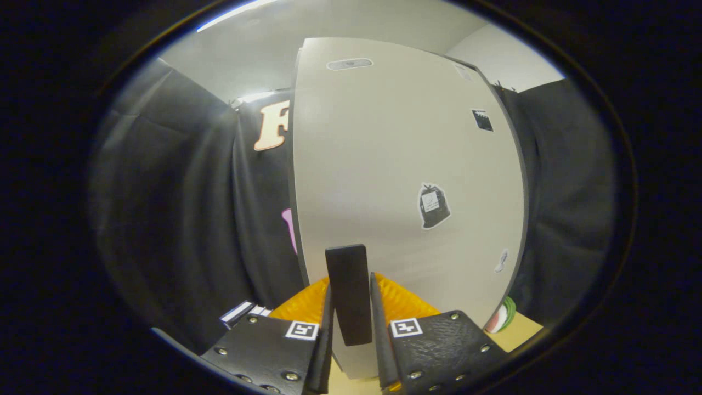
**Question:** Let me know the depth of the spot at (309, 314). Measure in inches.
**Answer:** 3.3in.

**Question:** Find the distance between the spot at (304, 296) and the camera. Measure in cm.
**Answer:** 10.5cm.

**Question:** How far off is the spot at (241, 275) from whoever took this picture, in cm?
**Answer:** 59.1cm.

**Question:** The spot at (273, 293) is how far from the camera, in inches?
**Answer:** 25.7in.

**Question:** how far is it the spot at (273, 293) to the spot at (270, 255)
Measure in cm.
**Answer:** 21.7cm.

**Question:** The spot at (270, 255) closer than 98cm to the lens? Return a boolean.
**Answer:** True

